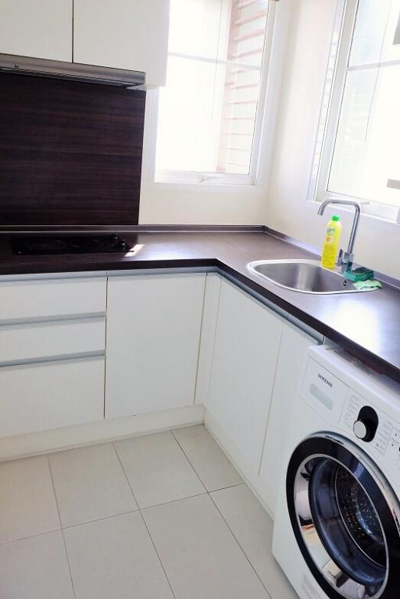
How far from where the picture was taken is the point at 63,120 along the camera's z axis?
85.0 inches

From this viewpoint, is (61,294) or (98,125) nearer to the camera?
(61,294)

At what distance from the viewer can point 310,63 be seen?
2.37m

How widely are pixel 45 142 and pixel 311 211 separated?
51.5 inches

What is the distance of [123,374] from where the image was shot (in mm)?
2111

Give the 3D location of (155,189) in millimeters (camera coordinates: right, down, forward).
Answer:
(-231, -564, 2459)

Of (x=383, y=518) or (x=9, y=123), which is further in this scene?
(x=9, y=123)

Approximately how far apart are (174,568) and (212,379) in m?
0.83

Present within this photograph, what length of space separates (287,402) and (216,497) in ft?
1.93

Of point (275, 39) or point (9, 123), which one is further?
point (275, 39)

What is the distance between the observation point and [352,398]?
1.24 meters

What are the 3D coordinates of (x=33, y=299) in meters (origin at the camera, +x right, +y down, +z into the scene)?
(-0.63, 0.00, 1.82)

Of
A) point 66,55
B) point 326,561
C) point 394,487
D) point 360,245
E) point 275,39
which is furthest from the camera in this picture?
point 275,39

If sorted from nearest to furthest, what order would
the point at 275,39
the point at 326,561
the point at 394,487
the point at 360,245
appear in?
the point at 394,487 < the point at 326,561 < the point at 360,245 < the point at 275,39

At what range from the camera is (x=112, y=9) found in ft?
5.94

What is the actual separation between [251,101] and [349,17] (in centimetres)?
61

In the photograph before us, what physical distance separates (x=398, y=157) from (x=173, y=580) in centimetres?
184

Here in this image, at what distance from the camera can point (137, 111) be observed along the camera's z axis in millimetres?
2287

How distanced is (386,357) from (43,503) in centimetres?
141

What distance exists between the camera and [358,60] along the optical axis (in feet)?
7.24

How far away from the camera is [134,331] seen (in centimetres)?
206

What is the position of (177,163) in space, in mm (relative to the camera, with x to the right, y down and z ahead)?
(-117, -717, 2520)

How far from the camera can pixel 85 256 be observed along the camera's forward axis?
1929 millimetres
